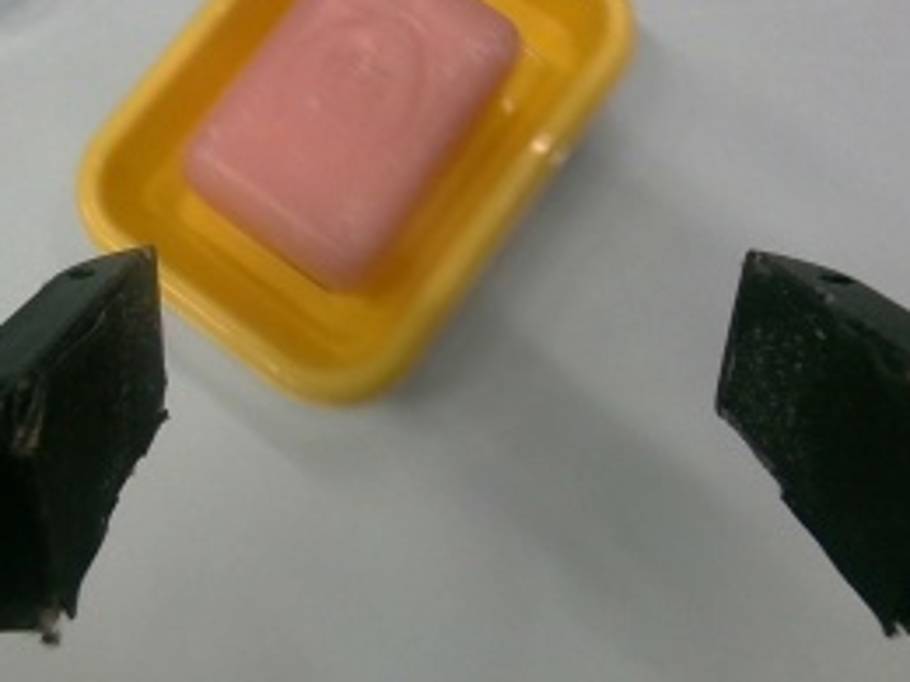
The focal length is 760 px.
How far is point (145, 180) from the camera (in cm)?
19.1
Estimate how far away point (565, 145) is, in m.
0.180
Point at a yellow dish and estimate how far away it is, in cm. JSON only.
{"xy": [334, 344], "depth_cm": 18.0}
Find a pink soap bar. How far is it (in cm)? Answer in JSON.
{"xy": [337, 120], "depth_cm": 17.5}
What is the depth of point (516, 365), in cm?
20.2
